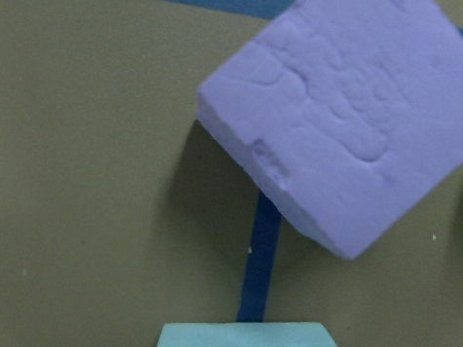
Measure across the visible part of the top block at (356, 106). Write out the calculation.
Physical size ≈ 5.7 cm
Opposite edges: (278, 18), (430, 189)
Size in pixels = √((430 - 278)² + (189 - 18)²) = 229 px
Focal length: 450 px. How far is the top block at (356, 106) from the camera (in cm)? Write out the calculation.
Distance = focal length × physical size / size in pixels = 450 × 5.7 / 229 = 11.2 cm
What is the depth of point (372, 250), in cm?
17.2
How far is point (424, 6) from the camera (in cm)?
11.2
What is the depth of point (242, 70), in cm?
11.1
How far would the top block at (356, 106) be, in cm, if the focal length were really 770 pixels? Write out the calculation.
Distance = focal length × physical size / size in pixels = 770 × 5.7 / 229 = 19.2 cm
